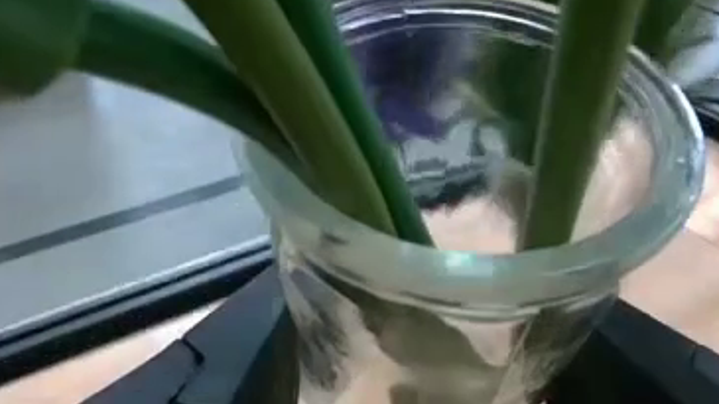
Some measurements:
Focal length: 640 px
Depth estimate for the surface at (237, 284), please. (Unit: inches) 15.1
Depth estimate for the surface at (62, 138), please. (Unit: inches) 96.6
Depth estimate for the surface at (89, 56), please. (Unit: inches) 2.0
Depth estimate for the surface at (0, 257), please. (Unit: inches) 73.3
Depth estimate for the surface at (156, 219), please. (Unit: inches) 79.8
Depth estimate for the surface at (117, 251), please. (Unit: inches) 74.8
